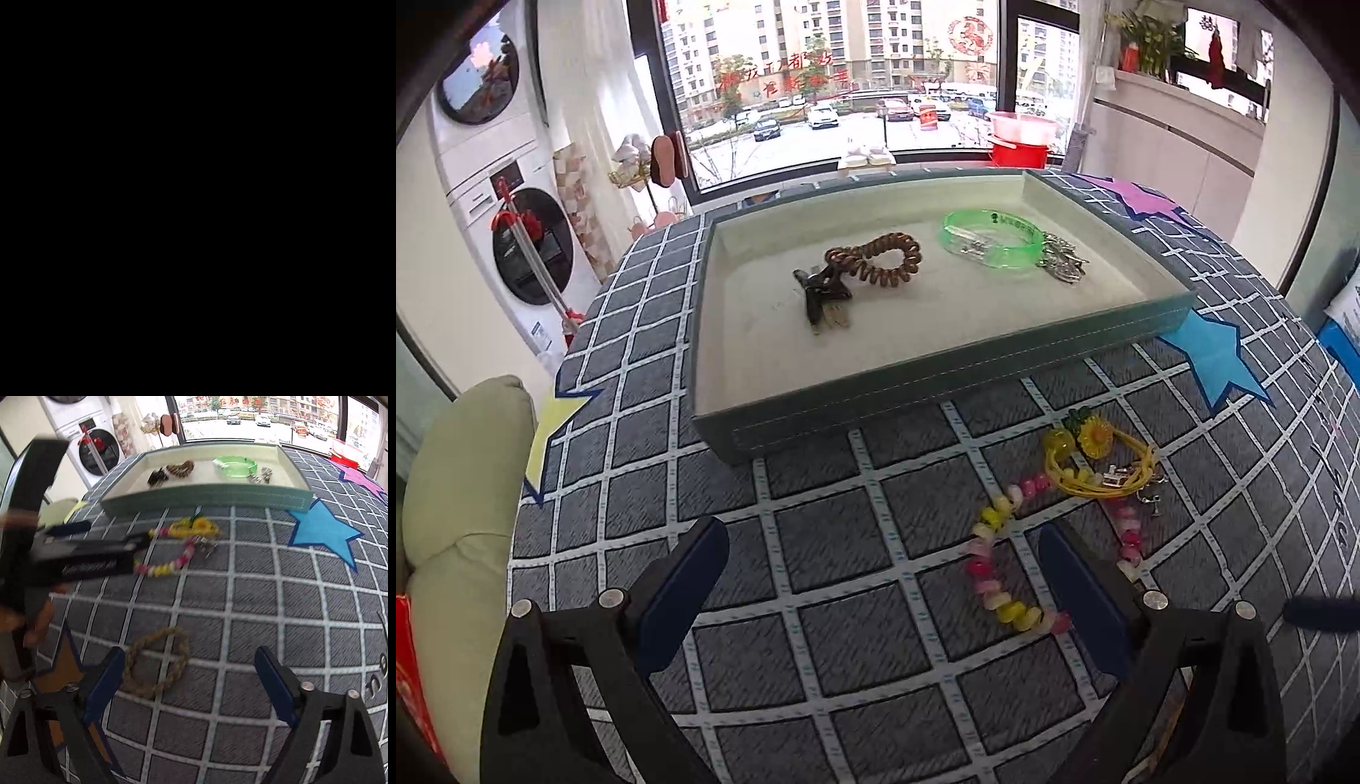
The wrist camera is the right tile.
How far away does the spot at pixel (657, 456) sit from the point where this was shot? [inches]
~6.1 inches.
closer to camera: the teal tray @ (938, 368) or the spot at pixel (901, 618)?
The spot at pixel (901, 618).
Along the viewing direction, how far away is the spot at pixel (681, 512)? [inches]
~5.4 inches.
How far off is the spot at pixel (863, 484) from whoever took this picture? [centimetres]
~14.3 centimetres.
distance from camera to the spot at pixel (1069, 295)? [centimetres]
~20.6 centimetres.
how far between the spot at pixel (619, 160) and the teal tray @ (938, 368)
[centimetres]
~179.8 centimetres.
